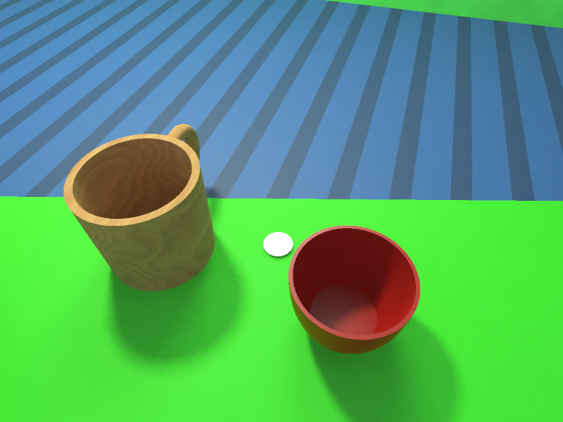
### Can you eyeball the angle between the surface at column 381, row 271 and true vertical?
15 deg.

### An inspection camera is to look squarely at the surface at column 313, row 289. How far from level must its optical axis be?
29 deg.

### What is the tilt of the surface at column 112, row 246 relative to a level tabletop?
89 deg.

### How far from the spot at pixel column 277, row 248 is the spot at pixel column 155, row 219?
9.2 centimetres.

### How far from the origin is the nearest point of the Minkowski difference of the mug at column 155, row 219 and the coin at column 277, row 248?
3.4 centimetres.

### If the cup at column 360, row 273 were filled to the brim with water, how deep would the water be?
4.3 centimetres.

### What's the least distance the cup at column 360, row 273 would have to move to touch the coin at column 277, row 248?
3.0 centimetres.

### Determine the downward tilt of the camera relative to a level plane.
49 deg.

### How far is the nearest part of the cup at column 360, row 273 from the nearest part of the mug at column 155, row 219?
6.0 centimetres.

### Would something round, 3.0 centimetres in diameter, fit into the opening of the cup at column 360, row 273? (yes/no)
Yes.

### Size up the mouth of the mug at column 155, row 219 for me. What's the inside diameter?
6.4 centimetres.

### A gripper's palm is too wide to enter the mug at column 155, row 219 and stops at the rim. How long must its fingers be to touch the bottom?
6.1 centimetres.

